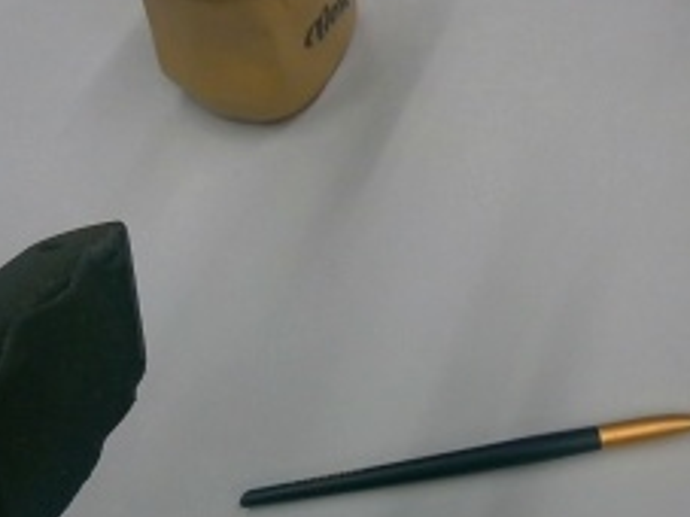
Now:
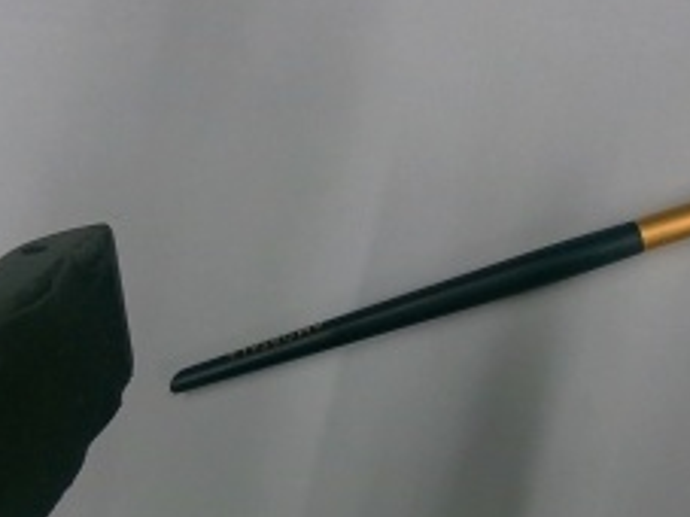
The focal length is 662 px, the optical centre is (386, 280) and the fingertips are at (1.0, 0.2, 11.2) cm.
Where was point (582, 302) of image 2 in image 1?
[558, 482]
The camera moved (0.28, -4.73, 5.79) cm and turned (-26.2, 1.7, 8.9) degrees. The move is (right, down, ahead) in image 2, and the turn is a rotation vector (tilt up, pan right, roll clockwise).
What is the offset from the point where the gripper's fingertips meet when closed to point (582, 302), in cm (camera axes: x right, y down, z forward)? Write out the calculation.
In image 1: (558, 482)
Lens distortion: small
Without the rotation = (558, 482) rotated by (26.2, -1.7, -8.9) degrees = (538, 147)
Disparity in y = 147 - 302 = -155 px
Pixels from centre = 147 - 280 = -133 px
Depth = (focal length · move down - pixels from centre · move ahead) / disparity = (662 · (-4.73) - (-133) · 5.79) / (-155) = (-3131.26 - (-770.07)) / (-155) = -2361.19 / (-155) = 15.2 cm
Right of the camera = (x - centre x) · depth / focal length = (582 - 386) · 15.2 / 662 = 4.5 cm
Down from the camera = (y - centre y) · depth / focal length = (302 - 280) · 15.2 / 662 = 0.5 cm
Offset = (right, down, depth) - fingertips = (4.5, 0.5, 15.2) - (1.0, 0.2, 11.2) = (3.5, 0.3, 4.0) cm
Between the fingers? no
